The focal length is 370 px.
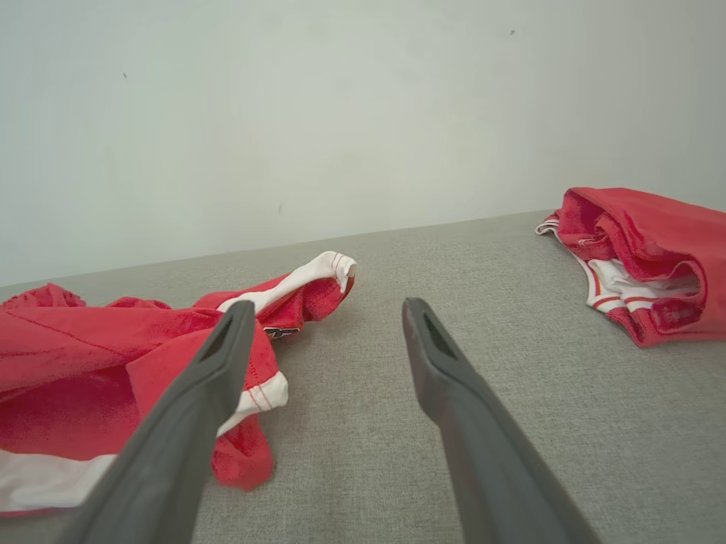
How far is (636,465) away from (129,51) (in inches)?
29.27

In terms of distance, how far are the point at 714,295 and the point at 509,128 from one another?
0.445 metres

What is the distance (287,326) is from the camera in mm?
251

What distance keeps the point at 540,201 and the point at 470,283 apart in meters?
0.398

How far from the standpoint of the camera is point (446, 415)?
7.8 centimetres

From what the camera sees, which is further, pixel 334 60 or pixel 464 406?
pixel 334 60

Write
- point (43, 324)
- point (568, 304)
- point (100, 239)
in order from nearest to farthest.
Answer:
1. point (43, 324)
2. point (568, 304)
3. point (100, 239)

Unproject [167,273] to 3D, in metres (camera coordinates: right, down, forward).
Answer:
(-0.239, 0.002, 0.436)

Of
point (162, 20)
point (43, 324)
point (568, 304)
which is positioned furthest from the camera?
point (162, 20)

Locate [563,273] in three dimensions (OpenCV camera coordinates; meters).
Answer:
(0.173, 0.001, 0.328)

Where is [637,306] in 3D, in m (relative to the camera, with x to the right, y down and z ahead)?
(0.184, 0.023, 0.251)

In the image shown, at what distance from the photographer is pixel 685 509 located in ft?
0.517

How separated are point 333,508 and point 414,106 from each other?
558 mm

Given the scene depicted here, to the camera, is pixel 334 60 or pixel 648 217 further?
pixel 334 60

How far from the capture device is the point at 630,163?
0.619 m

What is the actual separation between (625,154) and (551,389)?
1.834 feet

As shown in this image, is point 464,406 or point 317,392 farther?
point 317,392

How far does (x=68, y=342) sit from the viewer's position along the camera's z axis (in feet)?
0.615

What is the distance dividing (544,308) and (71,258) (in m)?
0.822

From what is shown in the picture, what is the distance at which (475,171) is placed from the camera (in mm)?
624

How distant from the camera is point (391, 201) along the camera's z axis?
0.645 meters

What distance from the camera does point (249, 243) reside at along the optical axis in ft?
2.221

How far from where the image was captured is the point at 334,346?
271 millimetres
